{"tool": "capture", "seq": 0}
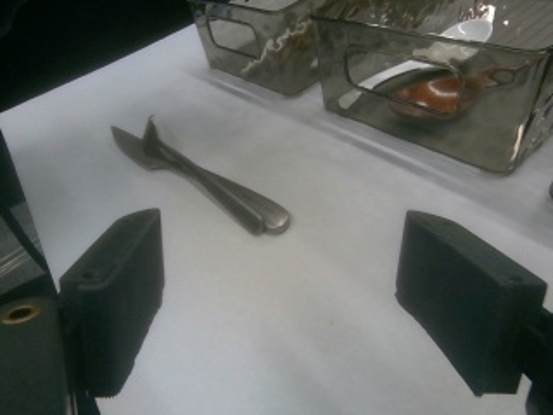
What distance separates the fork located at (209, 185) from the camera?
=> 10.7 inches
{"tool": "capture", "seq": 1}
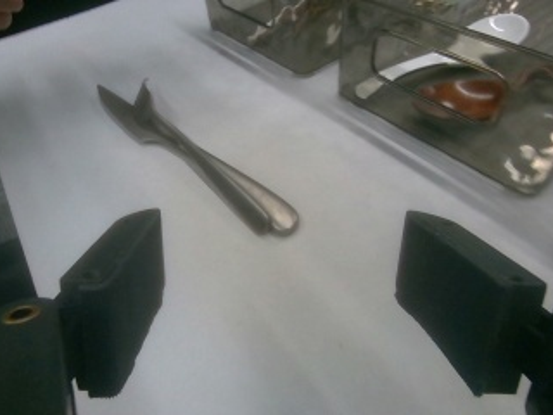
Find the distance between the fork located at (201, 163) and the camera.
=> 9.9 inches
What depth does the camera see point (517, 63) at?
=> 7.1 inches
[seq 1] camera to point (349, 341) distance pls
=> 6.8 inches
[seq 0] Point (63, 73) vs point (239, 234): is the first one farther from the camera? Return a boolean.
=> True
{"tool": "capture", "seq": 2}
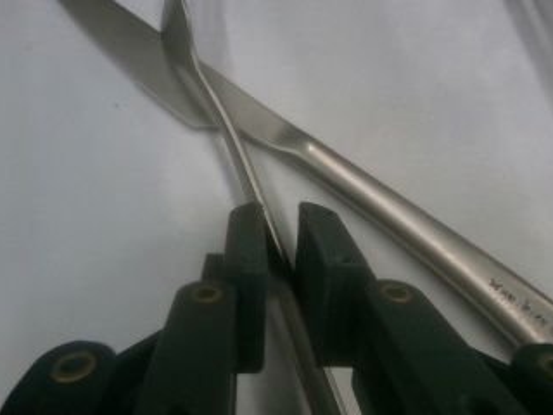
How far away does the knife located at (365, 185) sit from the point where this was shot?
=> 4.6 inches
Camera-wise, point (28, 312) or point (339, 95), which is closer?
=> Point (28, 312)
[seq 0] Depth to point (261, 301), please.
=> 7.9 inches
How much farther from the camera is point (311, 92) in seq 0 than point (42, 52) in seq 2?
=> 8.6 inches
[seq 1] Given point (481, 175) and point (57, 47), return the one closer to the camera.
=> Point (481, 175)
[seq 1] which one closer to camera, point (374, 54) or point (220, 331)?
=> Point (220, 331)
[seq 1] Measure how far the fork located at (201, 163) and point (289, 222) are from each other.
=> 3.1 inches
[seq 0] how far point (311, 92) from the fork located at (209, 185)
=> 5.4 inches
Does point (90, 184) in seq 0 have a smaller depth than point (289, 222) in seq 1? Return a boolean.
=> False
